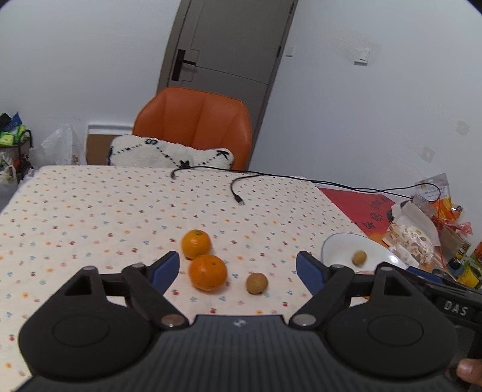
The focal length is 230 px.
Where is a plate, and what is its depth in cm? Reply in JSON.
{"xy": [340, 244], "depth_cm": 34.4}
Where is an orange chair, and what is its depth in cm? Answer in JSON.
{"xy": [193, 127], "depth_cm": 88.4}
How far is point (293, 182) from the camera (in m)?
0.62
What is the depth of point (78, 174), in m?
0.37
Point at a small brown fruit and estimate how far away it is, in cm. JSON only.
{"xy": [257, 282], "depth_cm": 24.9}
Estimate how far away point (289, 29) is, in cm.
141.7
